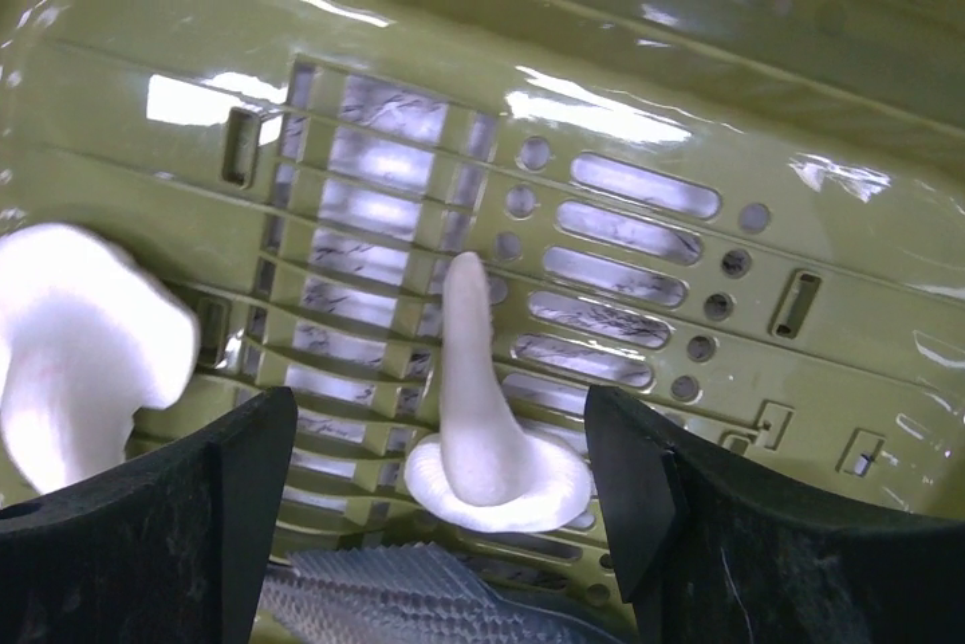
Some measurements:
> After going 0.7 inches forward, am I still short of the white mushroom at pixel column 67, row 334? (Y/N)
Y
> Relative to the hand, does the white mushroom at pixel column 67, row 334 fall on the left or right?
left
